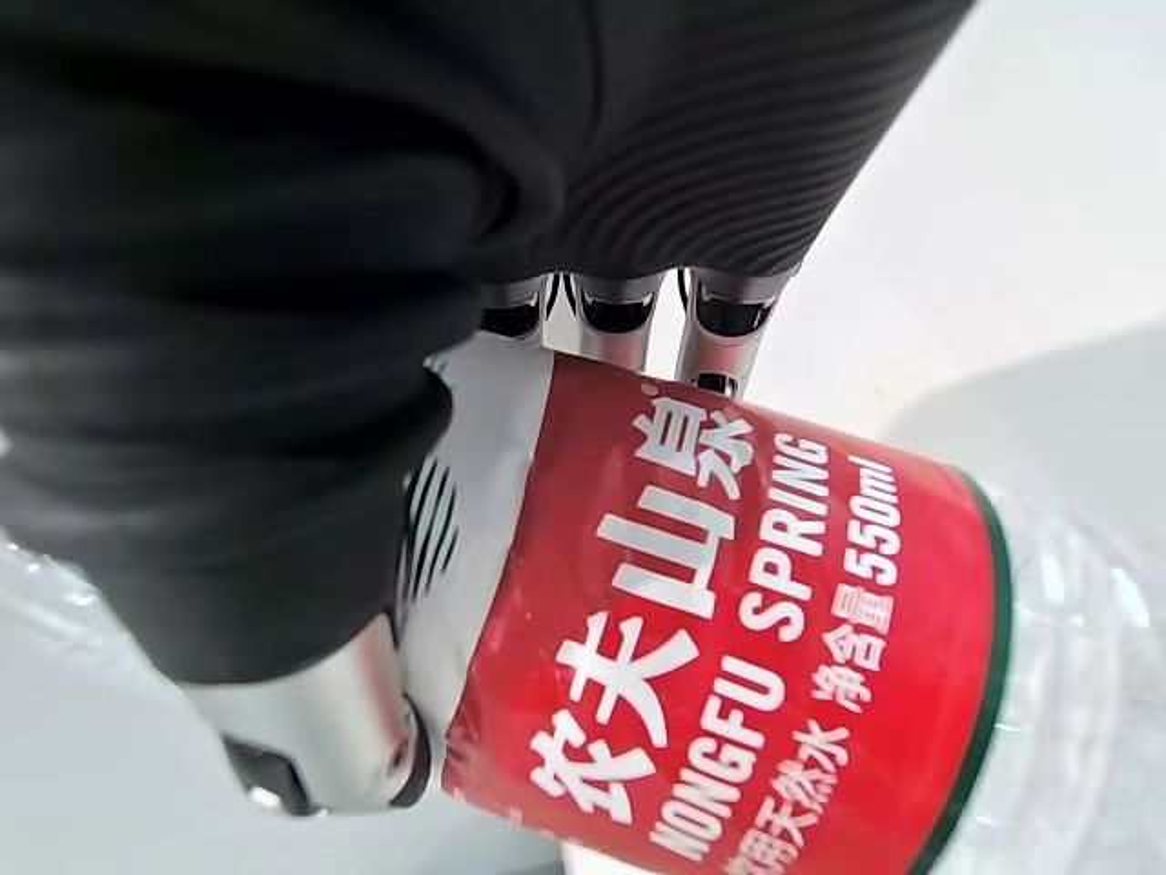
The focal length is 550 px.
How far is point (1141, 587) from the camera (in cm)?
8.0
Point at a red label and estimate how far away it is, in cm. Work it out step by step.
Location: (731, 666)
Opposite edges: (502, 580), (975, 717)
Size in pixels = sqrt((975 - 502)^2 + (717 - 580)^2) = 492 px
Physical size: about 7.7 cm
Distance from the camera = focal length * physical size / size in pixels = 550 * 7.7 / 492 = 8.6 cm
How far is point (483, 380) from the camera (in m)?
0.095
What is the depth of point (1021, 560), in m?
0.088
